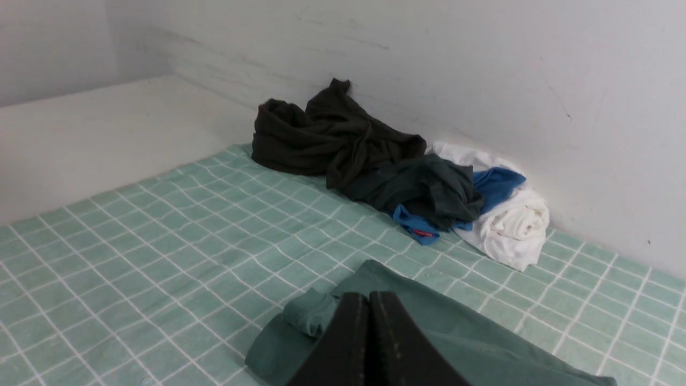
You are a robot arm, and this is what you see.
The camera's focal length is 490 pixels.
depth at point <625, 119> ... 674 mm.
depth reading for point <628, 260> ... 734 mm.
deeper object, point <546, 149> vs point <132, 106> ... Point <132, 106>.
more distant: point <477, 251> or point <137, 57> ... Point <137, 57>.
